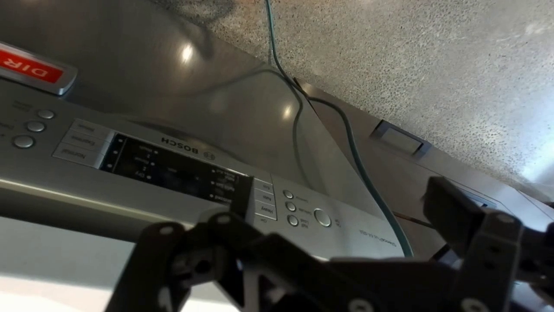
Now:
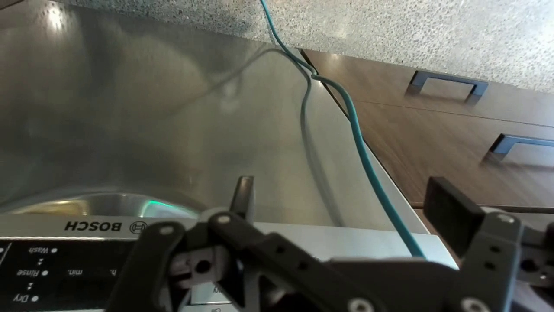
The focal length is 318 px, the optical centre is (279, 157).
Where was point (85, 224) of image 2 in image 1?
[173, 142]
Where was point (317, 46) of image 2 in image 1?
[305, 79]
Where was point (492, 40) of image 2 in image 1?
[438, 114]
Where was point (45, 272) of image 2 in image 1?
[152, 163]
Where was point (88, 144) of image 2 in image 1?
[147, 94]
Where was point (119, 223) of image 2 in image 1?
[196, 149]
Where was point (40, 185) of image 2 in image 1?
[121, 111]
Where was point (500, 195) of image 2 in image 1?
hidden
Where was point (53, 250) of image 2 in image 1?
[155, 152]
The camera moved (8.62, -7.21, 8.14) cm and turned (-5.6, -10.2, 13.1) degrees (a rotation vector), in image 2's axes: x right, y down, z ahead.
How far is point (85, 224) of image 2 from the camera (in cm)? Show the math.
Match in image 1: (173, 142)
Lens distortion: small
Without the rotation = (173, 142) rotated by (5.6, 10.2, -13.1) degrees = (228, 129)
Disparity in x = 228 - 85 = 143 px
Pixels from centre = 228 - 279 = -51 px
Depth = (focal length * move right - pixels from centre * move ahead) / disparity = (318 * 8.62 - (-51) * 8.14) / 143 = (2741.16 - (-415.14)) / 143 = 3156.3 / 143 = 22.1 cm
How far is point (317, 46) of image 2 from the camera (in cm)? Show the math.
Match in image 1: (305, 79)
Lens distortion: small
Without the rotation = (305, 79) rotated by (5.6, 10.2, -13.1) degrees = (341, 32)
Disparity in x = 341 - 317 = 24 px
Pixels from centre = 341 - 279 = 62 px
Depth = (focal length * move right - pixels from centre * move ahead) / disparity = (318 * 8.62 - 62 * 8.14) / 24 = (2741.16 - 504.68) / 24 = 2236.48 / 24 = 93.2 cm
